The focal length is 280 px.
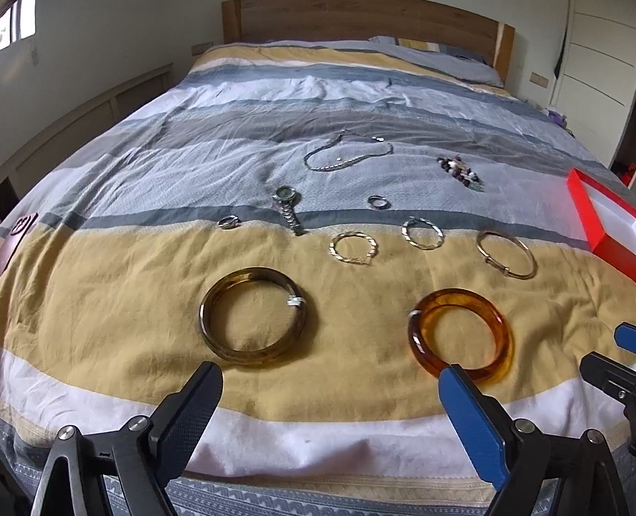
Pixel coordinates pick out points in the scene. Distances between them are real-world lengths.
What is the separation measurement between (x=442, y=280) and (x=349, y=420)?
0.426 feet

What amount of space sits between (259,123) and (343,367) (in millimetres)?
439

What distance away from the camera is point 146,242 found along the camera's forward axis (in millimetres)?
249

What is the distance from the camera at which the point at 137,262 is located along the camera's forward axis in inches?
9.11

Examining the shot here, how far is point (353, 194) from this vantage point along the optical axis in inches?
11.73

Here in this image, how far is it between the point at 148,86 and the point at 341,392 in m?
2.065

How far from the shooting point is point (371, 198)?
29.3 cm

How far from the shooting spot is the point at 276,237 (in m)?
0.250

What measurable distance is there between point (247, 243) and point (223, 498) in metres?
0.197

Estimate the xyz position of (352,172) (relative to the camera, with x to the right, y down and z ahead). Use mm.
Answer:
(40, -103, 328)

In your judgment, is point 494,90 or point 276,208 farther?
point 494,90

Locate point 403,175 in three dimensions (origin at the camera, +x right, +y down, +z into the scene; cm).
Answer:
(10.3, -10.2, 32.8)

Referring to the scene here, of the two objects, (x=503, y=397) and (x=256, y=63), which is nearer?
(x=503, y=397)

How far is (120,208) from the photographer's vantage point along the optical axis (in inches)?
11.47

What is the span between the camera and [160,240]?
25.0 centimetres

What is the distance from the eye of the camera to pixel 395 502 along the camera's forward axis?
0.349 ft

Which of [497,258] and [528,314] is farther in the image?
[497,258]

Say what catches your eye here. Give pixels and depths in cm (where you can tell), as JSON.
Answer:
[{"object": "amber bangle", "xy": [460, 337]}, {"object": "dark olive bangle", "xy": [252, 318]}, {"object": "chain necklace", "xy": [347, 155]}, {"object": "bed", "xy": [93, 295], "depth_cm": 20.5}, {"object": "wristwatch", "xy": [288, 208], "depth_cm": 28.4}]
